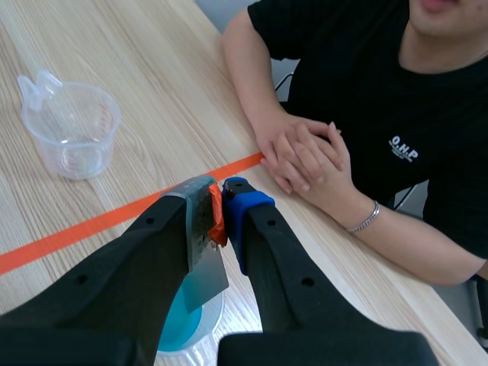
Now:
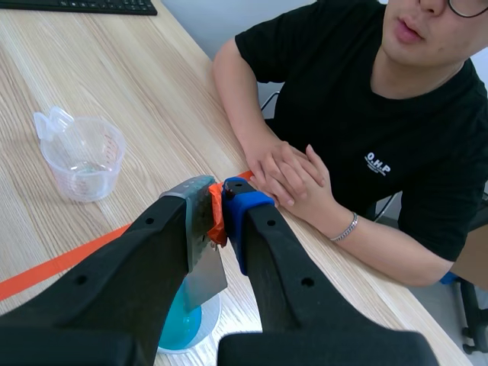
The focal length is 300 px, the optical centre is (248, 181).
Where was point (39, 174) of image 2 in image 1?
[25, 148]
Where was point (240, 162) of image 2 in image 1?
[250, 143]
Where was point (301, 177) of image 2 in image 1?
[318, 159]
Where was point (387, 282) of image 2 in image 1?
[409, 279]
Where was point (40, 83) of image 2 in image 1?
[32, 49]
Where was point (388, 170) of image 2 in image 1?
[415, 156]
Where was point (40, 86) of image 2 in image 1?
[31, 53]
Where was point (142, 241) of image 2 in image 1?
on the gripper
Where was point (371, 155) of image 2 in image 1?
[397, 139]
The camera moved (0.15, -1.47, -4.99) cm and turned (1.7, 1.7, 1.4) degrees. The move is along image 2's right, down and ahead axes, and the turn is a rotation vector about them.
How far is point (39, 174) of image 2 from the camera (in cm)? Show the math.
Same point in image 1: (25, 148)
Lens distortion: small
With the camera's turn undone = (25, 148) rotated by (-1.7, -1.7, -1.4) degrees = (11, 162)
Shift in x = 11 - 39 = -28 px
Pixels from centre = 11 - 248 = -237 px
Depth = (focal length * move right - pixels from centre * move ahead) / shift = (300 * 0.15 - (-237) * (-4.99)) / (-28) = (45 - 1182.63) / (-28) = -1137.63 / (-28) = 40.6 cm
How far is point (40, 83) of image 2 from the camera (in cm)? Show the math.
Same point in image 1: (32, 49)
Lens distortion: small
With the camera's turn undone = (32, 49) rotated by (-1.7, -1.7, -1.4) degrees = (18, 62)
Shift in x = 18 - 40 = -22 px
Pixels from centre = 18 - 248 = -230 px
Depth = (focal length * move right - pixels from centre * move ahead) / shift = (300 * 0.15 - (-230) * (-4.99)) / (-22) = (45 - 1147.7) / (-22) = -1102.7 / (-22) = 50.1 cm
